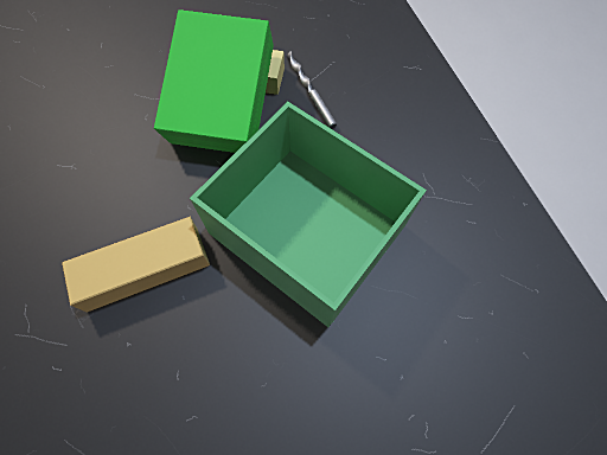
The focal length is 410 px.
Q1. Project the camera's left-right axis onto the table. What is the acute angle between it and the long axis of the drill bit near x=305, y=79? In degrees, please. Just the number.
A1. 65

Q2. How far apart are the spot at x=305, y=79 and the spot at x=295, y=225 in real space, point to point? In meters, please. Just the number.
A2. 0.145

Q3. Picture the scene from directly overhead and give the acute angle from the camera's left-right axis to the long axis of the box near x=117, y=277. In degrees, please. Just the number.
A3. 23

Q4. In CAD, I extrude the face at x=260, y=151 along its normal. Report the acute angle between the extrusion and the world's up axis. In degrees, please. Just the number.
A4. 90

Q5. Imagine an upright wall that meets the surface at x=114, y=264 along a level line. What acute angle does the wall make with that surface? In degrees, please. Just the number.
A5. 90

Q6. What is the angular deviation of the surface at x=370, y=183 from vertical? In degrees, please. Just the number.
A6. 0

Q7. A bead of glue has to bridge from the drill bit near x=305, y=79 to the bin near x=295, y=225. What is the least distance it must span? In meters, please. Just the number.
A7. 0.036

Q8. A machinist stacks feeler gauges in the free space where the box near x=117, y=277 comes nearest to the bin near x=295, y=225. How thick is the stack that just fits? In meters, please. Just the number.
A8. 0.007

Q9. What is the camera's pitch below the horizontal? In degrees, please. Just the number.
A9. 67

